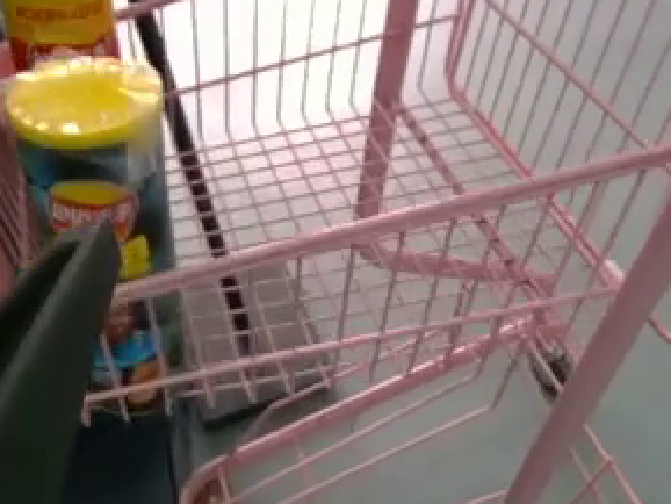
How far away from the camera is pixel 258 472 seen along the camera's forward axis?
3.601 ft

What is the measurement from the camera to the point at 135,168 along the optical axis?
0.354m

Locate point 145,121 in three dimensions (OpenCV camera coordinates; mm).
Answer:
(-84, -57, 341)

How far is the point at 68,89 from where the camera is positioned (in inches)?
13.71

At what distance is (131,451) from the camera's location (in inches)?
39.93

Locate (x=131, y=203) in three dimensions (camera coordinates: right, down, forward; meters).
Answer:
(-0.097, -0.023, 0.367)

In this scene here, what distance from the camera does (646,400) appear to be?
115.8 centimetres

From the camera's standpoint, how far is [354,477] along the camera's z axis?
3.564ft

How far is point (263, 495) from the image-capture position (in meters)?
1.076

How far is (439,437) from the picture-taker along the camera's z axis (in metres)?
1.117

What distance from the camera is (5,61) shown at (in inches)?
23.06
